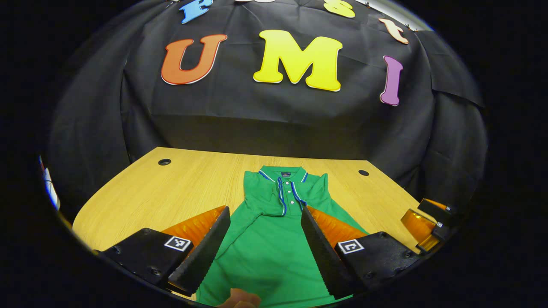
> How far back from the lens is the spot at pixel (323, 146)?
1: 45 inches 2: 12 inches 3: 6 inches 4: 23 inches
4
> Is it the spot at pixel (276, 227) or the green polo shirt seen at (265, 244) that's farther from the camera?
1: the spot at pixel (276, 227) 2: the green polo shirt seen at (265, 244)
1
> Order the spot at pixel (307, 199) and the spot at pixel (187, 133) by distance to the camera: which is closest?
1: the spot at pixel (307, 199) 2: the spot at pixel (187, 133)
1
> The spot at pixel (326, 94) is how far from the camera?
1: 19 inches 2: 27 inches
1
